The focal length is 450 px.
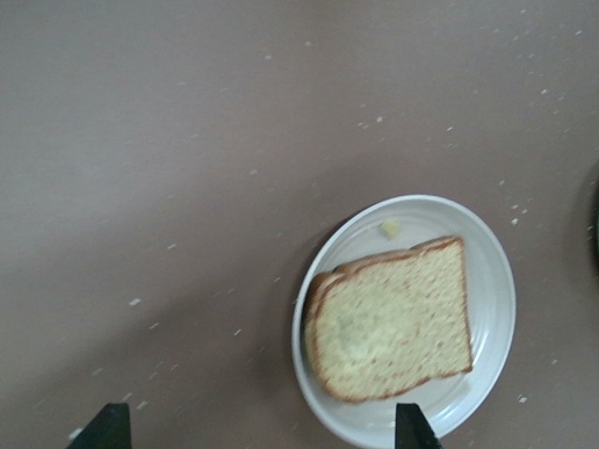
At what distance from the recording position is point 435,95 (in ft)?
1.224

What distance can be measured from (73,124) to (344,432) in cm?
28.5

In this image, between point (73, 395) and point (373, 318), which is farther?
point (373, 318)

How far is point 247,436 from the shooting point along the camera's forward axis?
12.88 inches

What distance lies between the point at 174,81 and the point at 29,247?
140 millimetres

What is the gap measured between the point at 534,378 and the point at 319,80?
34.2 centimetres

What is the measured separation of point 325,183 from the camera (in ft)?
1.121

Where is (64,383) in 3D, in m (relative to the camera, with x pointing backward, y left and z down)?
(-0.282, 0.152, 0.103)

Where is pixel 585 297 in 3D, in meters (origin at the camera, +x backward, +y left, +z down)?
(-0.445, -0.284, 0.073)

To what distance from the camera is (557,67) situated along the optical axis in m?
0.418

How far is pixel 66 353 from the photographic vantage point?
282 mm

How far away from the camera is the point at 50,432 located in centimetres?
28.0

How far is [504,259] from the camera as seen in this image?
1.229ft

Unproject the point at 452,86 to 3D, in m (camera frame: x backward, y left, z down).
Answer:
(-0.378, -0.126, -0.114)

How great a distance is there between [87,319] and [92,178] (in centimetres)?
9.1

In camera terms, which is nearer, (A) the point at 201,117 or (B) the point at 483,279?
(A) the point at 201,117

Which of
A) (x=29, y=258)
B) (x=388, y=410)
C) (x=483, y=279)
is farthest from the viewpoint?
(x=483, y=279)

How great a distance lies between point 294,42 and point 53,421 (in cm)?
30.5

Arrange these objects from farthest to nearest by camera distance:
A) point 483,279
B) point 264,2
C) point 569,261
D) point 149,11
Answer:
1. point 569,261
2. point 483,279
3. point 264,2
4. point 149,11

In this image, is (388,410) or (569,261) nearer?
(388,410)

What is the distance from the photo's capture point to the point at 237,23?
0.315 m

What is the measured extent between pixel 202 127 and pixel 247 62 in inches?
2.23

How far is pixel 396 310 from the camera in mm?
343
